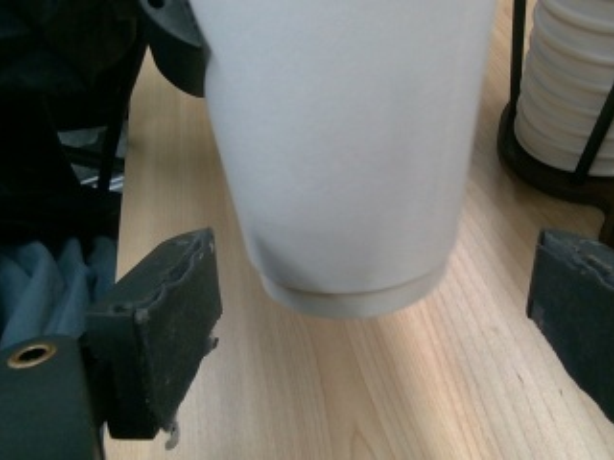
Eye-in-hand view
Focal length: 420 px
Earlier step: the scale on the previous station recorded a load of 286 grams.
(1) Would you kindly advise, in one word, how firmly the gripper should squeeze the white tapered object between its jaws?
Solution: Gently
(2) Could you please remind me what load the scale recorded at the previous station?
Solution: The scale recorded a load of 286 grams.
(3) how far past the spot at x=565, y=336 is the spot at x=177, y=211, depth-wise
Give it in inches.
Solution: 9.0 inches
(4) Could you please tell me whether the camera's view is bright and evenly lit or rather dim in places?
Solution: Rather dim in places
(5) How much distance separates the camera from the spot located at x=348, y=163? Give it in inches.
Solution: 4.1 inches
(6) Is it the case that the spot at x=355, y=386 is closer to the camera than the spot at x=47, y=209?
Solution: yes
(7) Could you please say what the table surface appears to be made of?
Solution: Light-coloured wood or wood laminate
